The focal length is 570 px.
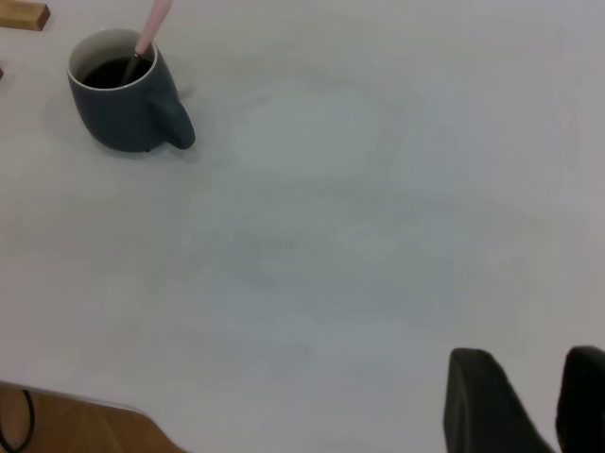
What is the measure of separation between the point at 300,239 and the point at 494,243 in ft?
0.595

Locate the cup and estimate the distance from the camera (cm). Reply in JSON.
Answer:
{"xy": [123, 109], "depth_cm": 51.8}

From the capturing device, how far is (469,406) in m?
0.097

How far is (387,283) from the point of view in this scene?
1.691ft

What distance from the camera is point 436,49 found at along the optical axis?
66.8cm

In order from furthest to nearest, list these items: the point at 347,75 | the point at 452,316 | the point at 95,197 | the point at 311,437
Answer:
the point at 347,75 > the point at 95,197 > the point at 452,316 > the point at 311,437

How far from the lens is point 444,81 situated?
0.643 meters

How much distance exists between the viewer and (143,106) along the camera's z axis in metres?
0.524

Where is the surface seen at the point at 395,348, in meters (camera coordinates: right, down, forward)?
(0.083, 0.099, 0.485)

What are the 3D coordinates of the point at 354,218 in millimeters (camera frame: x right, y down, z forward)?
(55, -12, 549)

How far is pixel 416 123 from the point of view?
2.006ft

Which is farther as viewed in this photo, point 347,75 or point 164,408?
point 347,75

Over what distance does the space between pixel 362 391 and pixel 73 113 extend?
409 millimetres

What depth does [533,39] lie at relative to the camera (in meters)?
0.680

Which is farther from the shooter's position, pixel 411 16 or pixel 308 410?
pixel 411 16

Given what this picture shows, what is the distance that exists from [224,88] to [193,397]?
336mm

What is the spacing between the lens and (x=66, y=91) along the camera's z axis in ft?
2.048

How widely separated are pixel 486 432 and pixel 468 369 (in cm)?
2.4
